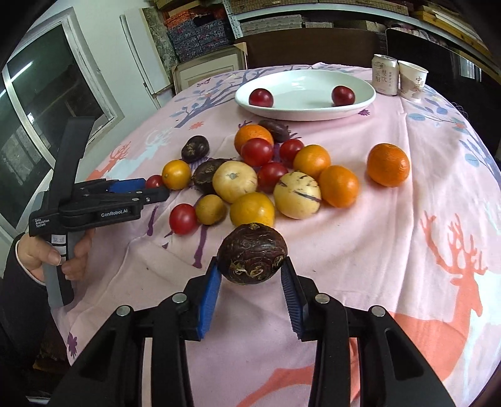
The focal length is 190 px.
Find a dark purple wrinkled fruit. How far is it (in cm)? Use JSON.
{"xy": [252, 257], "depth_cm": 10.3}
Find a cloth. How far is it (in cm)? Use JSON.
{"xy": [391, 250], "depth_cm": 12.1}
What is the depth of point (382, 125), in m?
0.22
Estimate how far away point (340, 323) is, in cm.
5.9
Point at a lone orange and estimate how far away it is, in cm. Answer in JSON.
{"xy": [388, 164], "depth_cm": 13.8}
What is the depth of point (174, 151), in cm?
29.4
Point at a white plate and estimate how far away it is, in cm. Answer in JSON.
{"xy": [305, 96], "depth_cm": 30.2}
